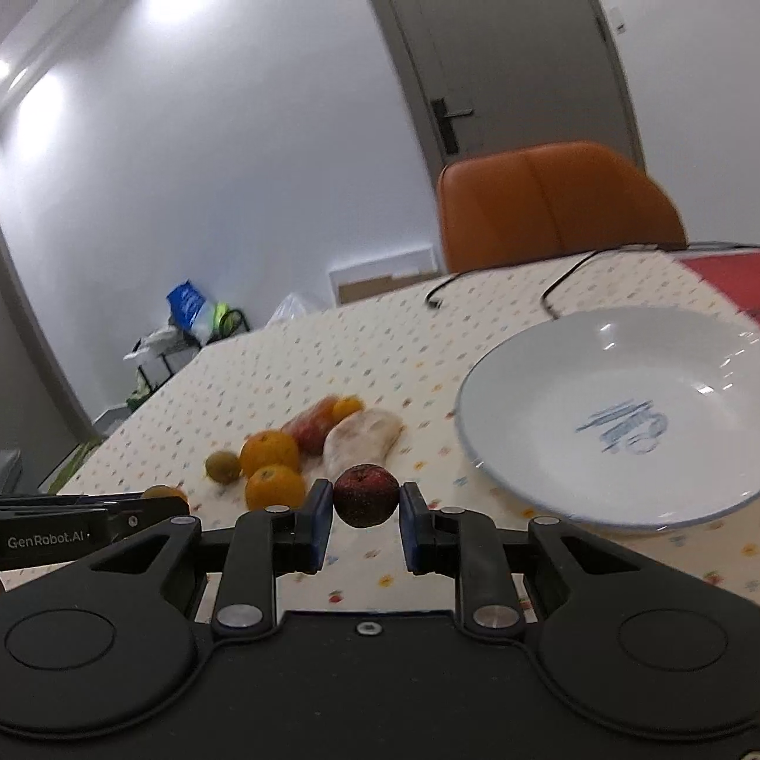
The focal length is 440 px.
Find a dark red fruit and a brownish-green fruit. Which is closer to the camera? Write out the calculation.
Dark red fruit: pixel (364, 491), depth ≈ 13.1 cm
Brownish-green fruit: pixel (221, 465), depth ≈ 30.5 cm
Compare the depths: 13.1 < 30.5
Closer: dark red fruit
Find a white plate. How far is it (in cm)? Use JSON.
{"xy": [637, 418], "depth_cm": 22.8}
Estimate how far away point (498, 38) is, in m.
1.20
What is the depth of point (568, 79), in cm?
122.2
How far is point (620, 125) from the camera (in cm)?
126.0
